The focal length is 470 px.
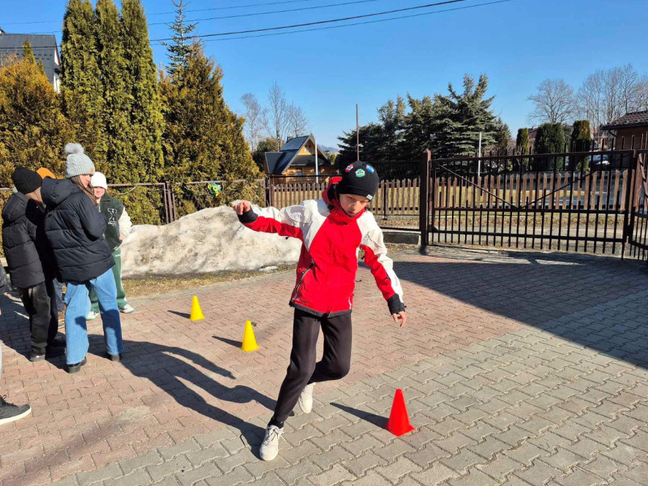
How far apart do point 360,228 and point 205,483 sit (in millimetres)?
1899

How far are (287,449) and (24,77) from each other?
34.9 ft

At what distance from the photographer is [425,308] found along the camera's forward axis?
663cm

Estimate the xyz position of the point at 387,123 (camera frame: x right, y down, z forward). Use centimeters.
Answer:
(534, -1003, 4003)

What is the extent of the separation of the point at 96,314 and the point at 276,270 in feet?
12.3

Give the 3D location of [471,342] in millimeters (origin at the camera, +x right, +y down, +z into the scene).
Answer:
(1661, 1122, 5299)

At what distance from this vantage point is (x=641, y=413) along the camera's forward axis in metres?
3.68

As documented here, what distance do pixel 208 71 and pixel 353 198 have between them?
11.6 m

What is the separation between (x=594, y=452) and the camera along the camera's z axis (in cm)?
319

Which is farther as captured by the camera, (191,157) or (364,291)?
(191,157)

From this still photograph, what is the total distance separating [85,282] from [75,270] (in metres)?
0.20

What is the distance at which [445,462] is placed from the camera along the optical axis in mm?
3095

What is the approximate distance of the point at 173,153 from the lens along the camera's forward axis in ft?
42.1

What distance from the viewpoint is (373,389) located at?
4.20 m

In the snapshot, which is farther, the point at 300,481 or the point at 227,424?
the point at 227,424

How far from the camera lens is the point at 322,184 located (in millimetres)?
13993

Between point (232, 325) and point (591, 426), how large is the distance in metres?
4.14

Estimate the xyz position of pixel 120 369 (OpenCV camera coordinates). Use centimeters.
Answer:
(-205, 128, 474)

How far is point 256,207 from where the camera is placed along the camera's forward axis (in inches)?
127

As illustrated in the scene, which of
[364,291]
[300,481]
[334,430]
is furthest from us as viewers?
[364,291]

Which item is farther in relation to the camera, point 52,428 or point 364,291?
point 364,291

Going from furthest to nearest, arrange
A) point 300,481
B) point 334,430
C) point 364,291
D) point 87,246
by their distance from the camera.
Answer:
1. point 364,291
2. point 87,246
3. point 334,430
4. point 300,481

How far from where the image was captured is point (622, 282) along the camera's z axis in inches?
301
